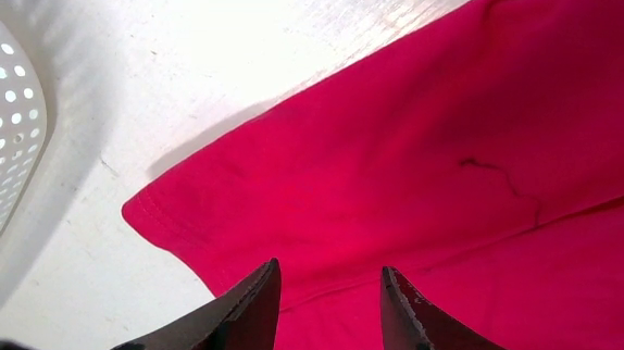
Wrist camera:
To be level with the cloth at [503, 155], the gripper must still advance six centimetres.
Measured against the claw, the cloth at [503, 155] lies right.
